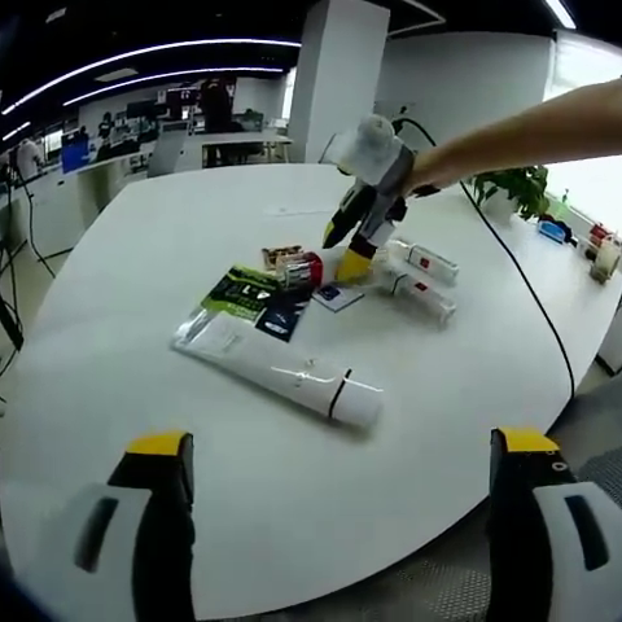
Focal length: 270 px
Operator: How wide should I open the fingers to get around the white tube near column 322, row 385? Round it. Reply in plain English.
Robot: Around 4 centimeters, I'd say.
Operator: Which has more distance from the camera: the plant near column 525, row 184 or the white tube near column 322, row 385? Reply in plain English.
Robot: Probably the plant.
